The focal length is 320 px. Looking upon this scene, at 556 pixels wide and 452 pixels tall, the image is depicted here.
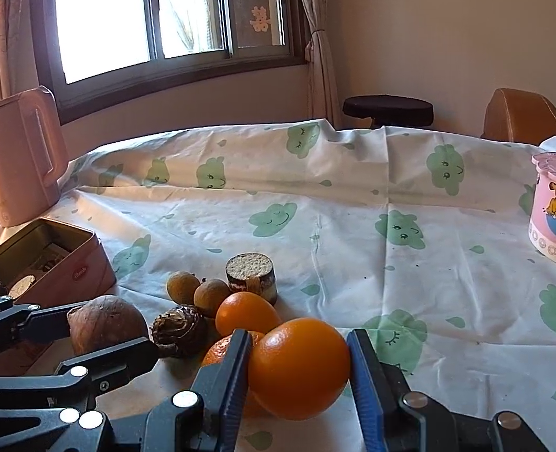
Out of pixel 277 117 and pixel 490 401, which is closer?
pixel 490 401

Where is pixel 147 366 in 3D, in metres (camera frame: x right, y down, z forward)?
(-0.065, 0.067, 0.137)

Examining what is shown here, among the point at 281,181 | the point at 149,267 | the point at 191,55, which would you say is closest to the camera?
the point at 149,267

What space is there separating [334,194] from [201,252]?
15.7 centimetres

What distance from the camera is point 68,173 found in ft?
1.666

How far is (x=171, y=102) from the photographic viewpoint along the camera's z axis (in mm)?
1417

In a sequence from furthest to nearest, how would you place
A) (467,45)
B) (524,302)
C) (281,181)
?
1. (467,45)
2. (281,181)
3. (524,302)

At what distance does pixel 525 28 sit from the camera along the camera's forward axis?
136.3 centimetres

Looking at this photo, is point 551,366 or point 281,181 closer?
point 551,366

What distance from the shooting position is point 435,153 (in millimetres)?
330

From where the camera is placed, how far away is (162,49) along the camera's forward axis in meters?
1.340

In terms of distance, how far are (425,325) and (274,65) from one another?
2078 millimetres

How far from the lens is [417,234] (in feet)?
0.892

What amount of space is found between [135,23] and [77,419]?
168.1 cm

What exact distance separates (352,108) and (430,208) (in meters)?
1.795

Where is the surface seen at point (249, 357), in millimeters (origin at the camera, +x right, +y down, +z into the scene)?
(-10, 46, 106)

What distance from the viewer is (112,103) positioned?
46.38 inches

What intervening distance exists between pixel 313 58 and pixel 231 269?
2275mm

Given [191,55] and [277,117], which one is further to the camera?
[277,117]

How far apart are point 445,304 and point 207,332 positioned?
0.158 metres

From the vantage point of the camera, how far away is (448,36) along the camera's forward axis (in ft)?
5.730

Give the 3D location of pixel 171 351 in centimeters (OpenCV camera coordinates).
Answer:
(-6.5, 7.3, 17.4)

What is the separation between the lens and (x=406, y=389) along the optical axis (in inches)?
3.03
